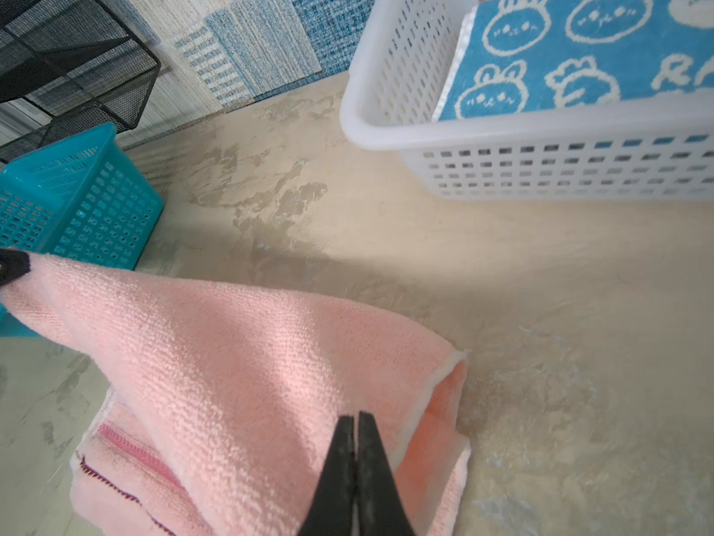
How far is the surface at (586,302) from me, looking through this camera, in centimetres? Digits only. 18.8
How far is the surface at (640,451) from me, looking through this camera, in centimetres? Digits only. 15.3
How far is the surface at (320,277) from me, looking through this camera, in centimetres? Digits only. 27.5
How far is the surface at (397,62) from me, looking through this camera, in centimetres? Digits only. 21.8
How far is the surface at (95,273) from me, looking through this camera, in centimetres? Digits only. 20.0
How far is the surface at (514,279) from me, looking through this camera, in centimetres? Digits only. 20.9
